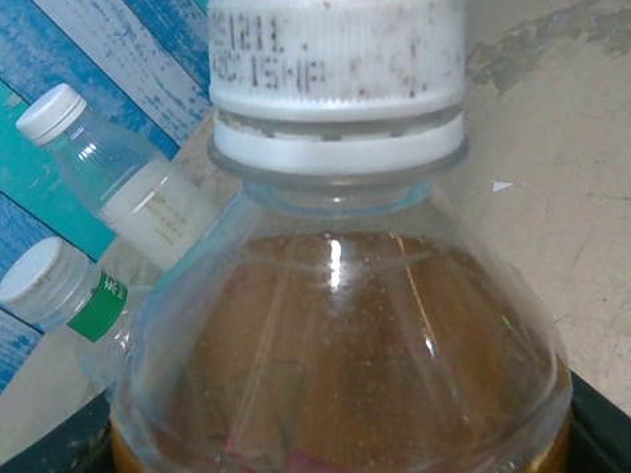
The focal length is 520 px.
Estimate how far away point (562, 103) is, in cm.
37.4
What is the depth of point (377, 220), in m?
0.059
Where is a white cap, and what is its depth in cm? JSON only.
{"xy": [57, 108], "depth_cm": 31.0}
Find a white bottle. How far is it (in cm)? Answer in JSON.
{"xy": [52, 288], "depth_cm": 24.5}
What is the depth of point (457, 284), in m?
0.066
